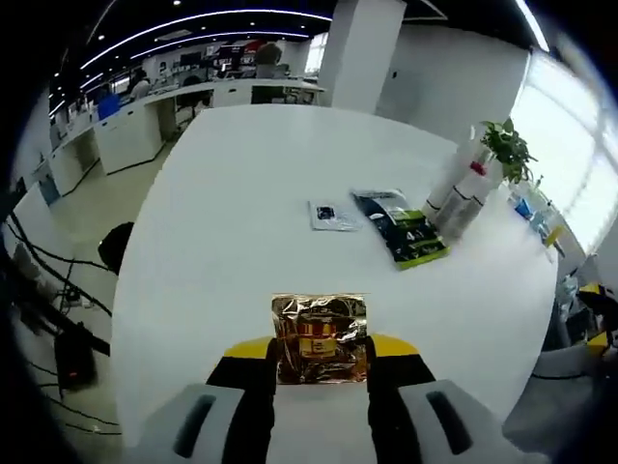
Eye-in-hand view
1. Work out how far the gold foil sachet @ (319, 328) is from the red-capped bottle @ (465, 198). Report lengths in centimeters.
28.1cm
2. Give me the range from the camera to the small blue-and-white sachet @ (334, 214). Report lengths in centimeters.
27.8cm
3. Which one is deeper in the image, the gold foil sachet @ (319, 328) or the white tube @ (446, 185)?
The white tube
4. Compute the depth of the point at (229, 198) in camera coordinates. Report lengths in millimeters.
265mm
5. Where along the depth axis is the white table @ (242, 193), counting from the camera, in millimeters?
276mm
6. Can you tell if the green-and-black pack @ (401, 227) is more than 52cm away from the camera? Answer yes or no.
No
